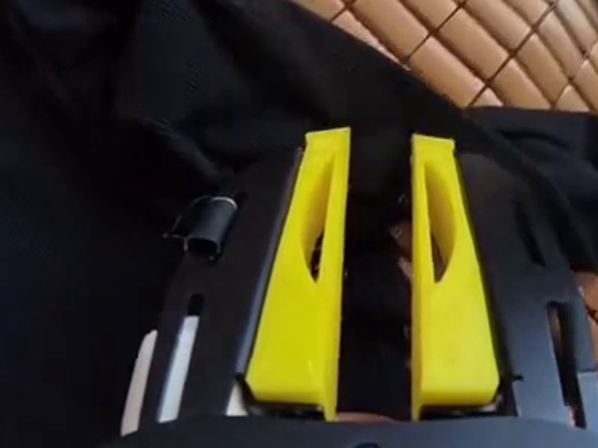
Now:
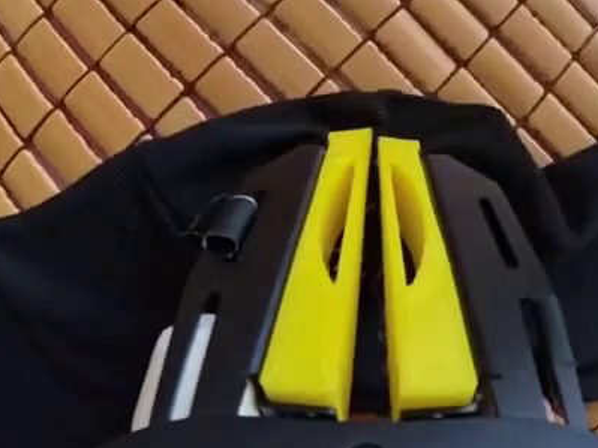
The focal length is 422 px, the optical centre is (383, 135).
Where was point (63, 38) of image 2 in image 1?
out of view
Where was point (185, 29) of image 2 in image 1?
out of view
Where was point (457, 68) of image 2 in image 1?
out of view
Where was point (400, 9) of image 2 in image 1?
out of view
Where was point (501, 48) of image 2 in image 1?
out of view
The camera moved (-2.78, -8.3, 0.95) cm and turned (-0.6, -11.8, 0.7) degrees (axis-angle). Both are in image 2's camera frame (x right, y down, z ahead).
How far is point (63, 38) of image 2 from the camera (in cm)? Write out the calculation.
In image 1: out of view, so can't triangulate
Estimated depth ≈ 17.0 cm
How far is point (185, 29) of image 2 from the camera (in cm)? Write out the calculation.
In image 1: out of view, so can't triangulate
Estimated depth ≈ 18.1 cm
